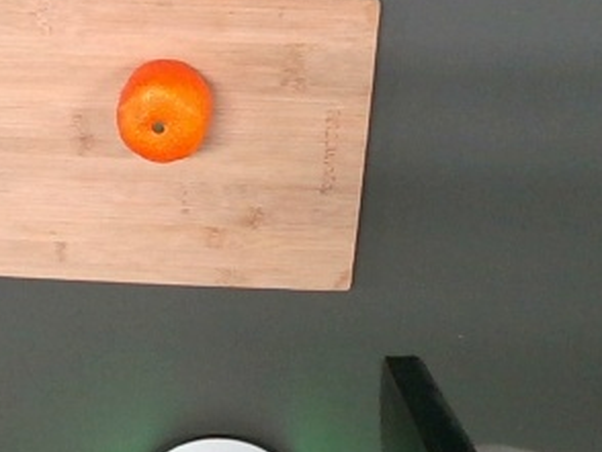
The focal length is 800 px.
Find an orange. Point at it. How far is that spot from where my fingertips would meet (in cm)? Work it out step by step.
Where the fingertips would meet: at (152, 410), depth ≈ 16.4 cm
Orange: at (162, 117), depth ≈ 53.3 cm
Forward = object depth - fingertip depth = 53.3 - 16.4 = 36.9 cm
Right of the fingertips ≈ -1.6 cm
Down from the fingertips ≈ -5.8 cm
Distance = √(forward² + right² + down²) = √(36.9² + (-1.6)² + (-5.8)²) = 37.4 cm
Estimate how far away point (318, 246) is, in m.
0.627
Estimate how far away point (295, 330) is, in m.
0.664
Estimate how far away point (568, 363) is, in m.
0.665
